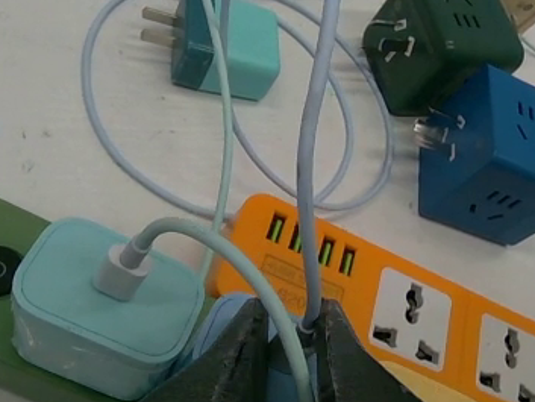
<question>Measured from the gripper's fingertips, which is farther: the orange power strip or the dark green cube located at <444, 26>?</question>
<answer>the dark green cube</answer>
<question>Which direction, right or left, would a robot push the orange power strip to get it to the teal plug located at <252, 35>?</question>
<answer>left</answer>
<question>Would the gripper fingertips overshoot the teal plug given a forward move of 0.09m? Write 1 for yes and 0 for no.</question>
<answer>0</answer>
